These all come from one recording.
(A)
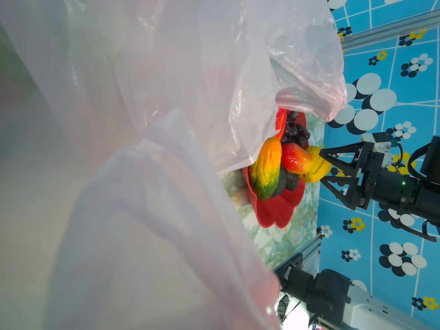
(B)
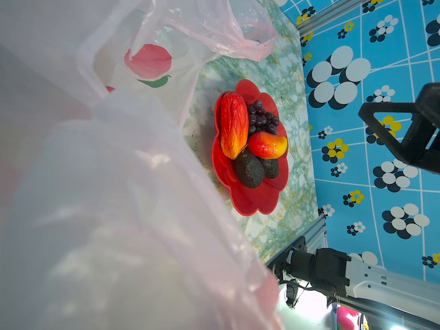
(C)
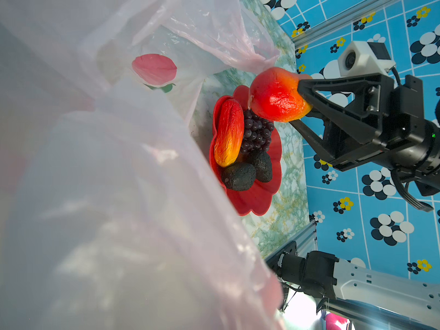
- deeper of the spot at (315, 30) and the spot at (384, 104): The spot at (315, 30)
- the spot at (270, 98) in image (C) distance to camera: 7.0 inches
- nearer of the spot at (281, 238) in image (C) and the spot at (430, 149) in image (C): The spot at (430, 149) in image (C)
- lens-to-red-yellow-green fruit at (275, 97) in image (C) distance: 7.0 inches
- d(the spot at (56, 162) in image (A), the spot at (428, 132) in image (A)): 35.5 inches
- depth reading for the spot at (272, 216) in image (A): 14.4 inches
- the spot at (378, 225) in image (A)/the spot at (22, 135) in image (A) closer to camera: The spot at (22, 135) in image (A)
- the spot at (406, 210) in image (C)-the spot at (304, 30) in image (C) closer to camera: The spot at (406, 210) in image (C)
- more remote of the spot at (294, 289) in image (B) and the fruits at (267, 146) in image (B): The spot at (294, 289) in image (B)
